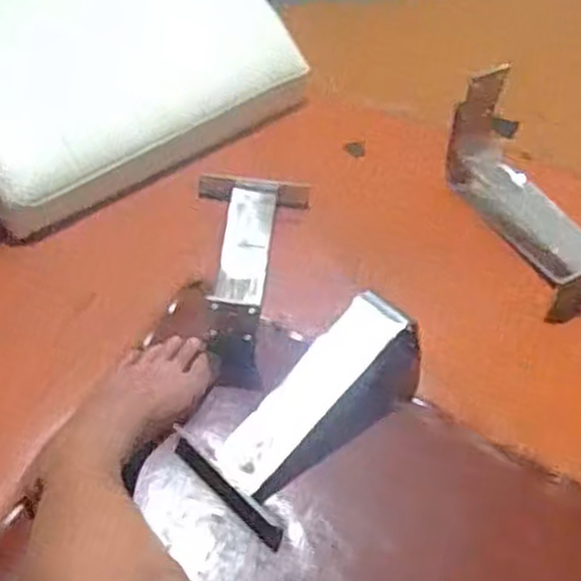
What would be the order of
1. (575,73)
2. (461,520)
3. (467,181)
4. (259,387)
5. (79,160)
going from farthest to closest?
(575,73)
(467,181)
(79,160)
(259,387)
(461,520)

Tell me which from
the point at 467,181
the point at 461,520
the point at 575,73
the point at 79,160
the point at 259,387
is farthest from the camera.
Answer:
the point at 575,73

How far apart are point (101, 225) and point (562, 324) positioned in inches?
22.59

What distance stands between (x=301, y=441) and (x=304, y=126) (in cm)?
51.3

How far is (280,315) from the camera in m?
0.956

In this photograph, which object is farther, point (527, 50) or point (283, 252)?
point (527, 50)

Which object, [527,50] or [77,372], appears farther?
[527,50]

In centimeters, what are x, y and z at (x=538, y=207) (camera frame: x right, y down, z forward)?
(31.1, -10.5, 103.0)

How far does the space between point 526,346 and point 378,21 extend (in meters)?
0.651

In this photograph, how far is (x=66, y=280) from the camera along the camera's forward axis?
3.119 ft

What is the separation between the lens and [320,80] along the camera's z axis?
120.9 centimetres

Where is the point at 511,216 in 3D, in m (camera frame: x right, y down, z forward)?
(0.284, -0.096, 1.053)

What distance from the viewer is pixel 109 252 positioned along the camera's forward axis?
987 mm

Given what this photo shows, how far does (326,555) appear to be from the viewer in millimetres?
783

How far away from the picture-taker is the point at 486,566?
762 mm

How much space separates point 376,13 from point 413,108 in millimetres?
259

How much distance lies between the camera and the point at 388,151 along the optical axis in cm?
114.2

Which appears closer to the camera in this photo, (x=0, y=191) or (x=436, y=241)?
(x=0, y=191)

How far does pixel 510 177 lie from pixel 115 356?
0.553 m

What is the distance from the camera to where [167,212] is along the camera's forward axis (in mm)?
1032

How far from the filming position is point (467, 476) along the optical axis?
813 mm

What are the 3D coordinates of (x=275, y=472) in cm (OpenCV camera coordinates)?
(-1.6, 18.3, 79.7)

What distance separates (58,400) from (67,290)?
0.536 feet
